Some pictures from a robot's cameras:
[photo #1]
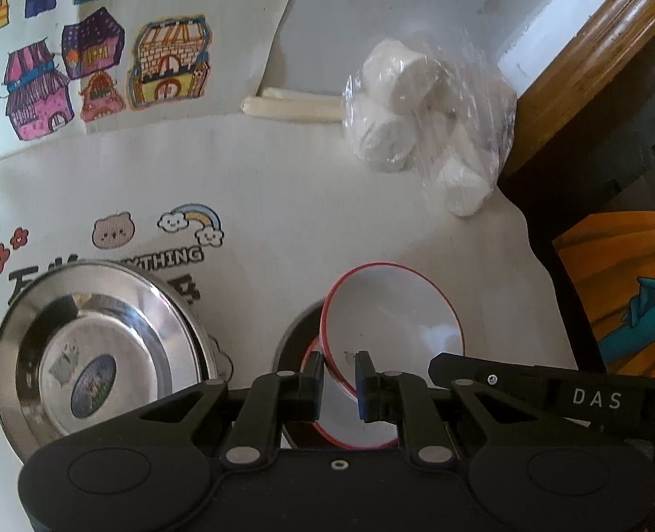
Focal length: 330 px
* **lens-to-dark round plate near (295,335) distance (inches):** 8
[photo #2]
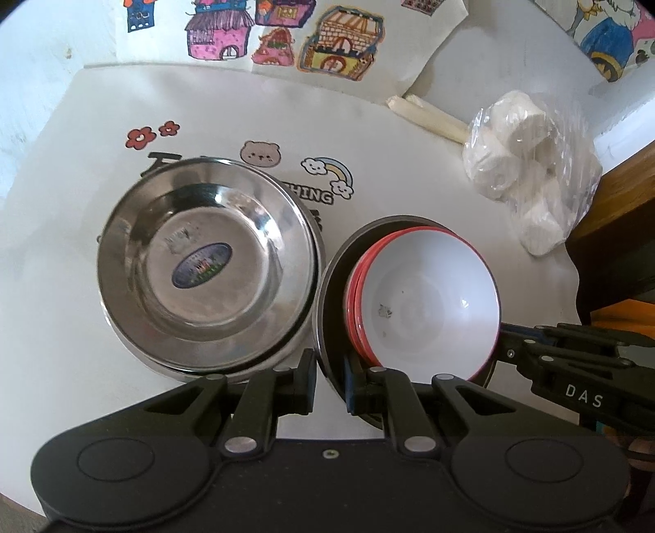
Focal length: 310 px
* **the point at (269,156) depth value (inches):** 11
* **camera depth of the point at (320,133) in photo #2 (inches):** 12
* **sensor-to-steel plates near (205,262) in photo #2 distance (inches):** 9
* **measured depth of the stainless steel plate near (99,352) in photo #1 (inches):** 7
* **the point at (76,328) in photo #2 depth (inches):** 7
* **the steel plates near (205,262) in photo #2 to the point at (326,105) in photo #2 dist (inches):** 10
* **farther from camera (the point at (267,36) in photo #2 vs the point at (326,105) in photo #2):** point at (326,105) in photo #2
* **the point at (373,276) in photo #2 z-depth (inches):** 6
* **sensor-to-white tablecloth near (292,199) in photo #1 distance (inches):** 12
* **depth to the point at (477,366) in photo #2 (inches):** 6
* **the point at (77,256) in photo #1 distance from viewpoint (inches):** 8
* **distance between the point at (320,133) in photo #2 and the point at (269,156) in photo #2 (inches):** 3
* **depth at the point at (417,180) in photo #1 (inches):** 15
